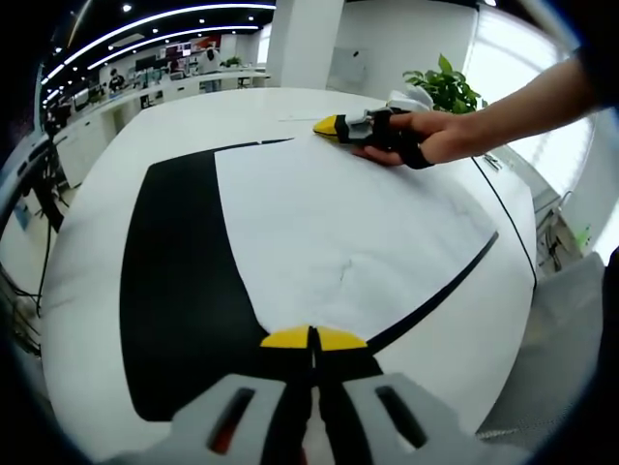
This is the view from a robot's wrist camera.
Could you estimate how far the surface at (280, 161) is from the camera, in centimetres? Maybe 26 cm.
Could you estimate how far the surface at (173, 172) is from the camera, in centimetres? Maybe 22 cm.
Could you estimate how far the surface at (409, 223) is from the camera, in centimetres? Maybe 20 cm.
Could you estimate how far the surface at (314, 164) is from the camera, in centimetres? Maybe 26 cm.
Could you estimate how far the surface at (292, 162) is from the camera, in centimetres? Maybe 26 cm.
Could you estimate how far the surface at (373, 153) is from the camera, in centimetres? Maybe 28 cm.
